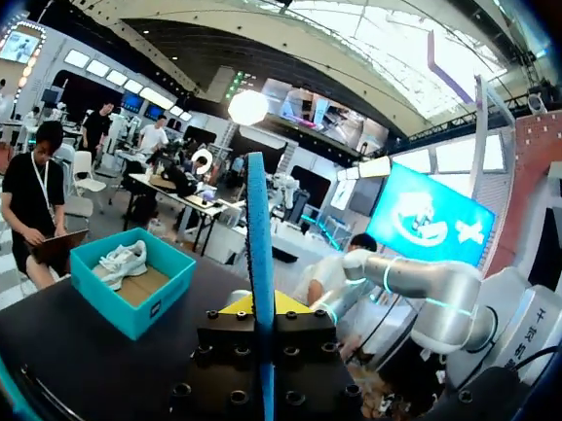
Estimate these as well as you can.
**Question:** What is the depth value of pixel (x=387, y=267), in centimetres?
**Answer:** 48.9 centimetres.

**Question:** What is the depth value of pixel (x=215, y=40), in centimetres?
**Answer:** 423.0 centimetres.

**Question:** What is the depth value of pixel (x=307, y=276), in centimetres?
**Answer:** 143.6 centimetres.

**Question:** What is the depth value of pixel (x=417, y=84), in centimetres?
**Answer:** 350.1 centimetres.

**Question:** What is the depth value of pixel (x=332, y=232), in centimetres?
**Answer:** 607.7 centimetres.

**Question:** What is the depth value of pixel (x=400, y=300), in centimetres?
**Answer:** 209.4 centimetres.

